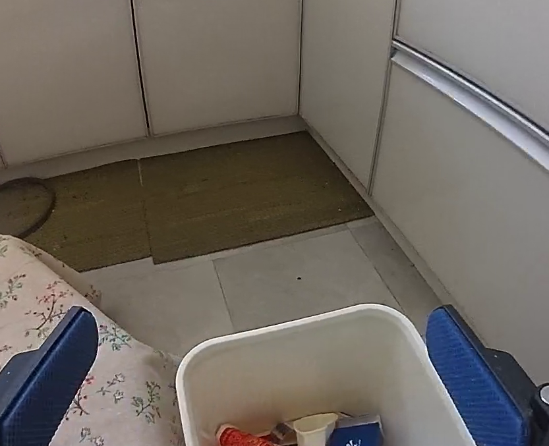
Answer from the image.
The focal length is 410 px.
- Do you think the spot at (37, 371) or the spot at (174, 107) is closer to the camera?
(a) the spot at (174, 107)
(b) the spot at (37, 371)
- b
- How far back from the lens is the spot at (381, 42)?
(a) 36.4 centimetres
(b) 64.0 centimetres
- b
- How far into the scene is the spot at (434, 2), counting from the camera?
(a) 48.5 centimetres
(b) 95.4 centimetres
(c) 68.1 centimetres
- a
- Could you estimate how far the spot at (443, 130) is from the camera?
(a) 30.7 centimetres
(b) 55.1 centimetres
- b
- From the spot at (174, 107), how far is the spot at (381, 42)?
(a) 55.1 centimetres
(b) 26.6 centimetres
- a
- 120 centimetres: is the spot at (24, 6) farther than that from the camera?
(a) Yes
(b) No
- b
- I'd like the distance from the camera to the spot at (487, 21).
(a) 84.9 centimetres
(b) 19.6 centimetres
(c) 40.8 centimetres
- c
